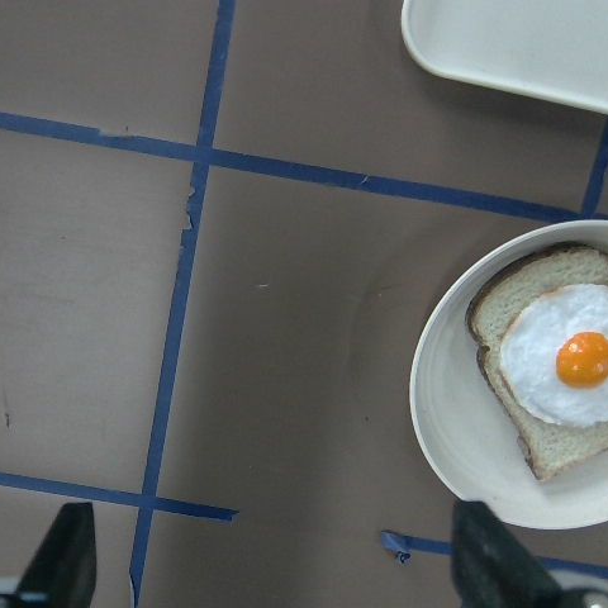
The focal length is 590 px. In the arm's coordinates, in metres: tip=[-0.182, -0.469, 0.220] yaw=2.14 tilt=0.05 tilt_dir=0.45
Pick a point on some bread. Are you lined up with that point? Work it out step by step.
Bread: at (555, 449)
Where the gripper would land: (246, 336)
Gap right in the picture: about 0.197 m
Gap up in the picture: about -0.074 m
Picture right, in the arm's axes = (cos(yaw), sin(yaw)) = (cos(2.14), sin(2.14)) = (-0.539, 0.842)
Picture up, in the arm's axes = (-sin(yaw), cos(yaw)) = (-0.842, -0.539)
Move = gap right * picture right + gap up * picture up = 0.197 * (-0.539, 0.842) + (-0.074) * (-0.842, -0.539) = (-0.044, 0.206) m
Target = tip + move = (-0.182, -0.469) + (-0.044, 0.206) = (-0.226, -0.263) m
Length of the move = sqrt((-0.044)^2 + 0.206^2) = 0.211 m
Lined up (within 0.02 m)? 0.211 >= 0.02, so no
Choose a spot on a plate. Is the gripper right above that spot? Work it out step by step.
Plate: at (462, 424)
Where the gripper would land: (246, 336)
Gap right in the picture: about 0.142 m
Gap up in the picture: about -0.061 m
Picture right, in the arm's axes = (cos(yaw), sin(yaw)) = (cos(2.14), sin(2.14)) = (-0.539, 0.842)
Picture up, in the arm's axes = (-sin(yaw), cos(yaw)) = (-0.842, -0.539)
Move = gap right * picture right + gap up * picture up = 0.142 * (-0.539, 0.842) + (-0.061) * (-0.842, -0.539) = (-0.025, 0.152) m
Target = tip + move = (-0.182, -0.469) + (-0.025, 0.152) = (-0.207, -0.317) m
Length of the move = sqrt((-0.025)^2 + 0.152^2) = 0.154 m
Lined up (within 0.02 m)? 0.154 >= 0.02, so no
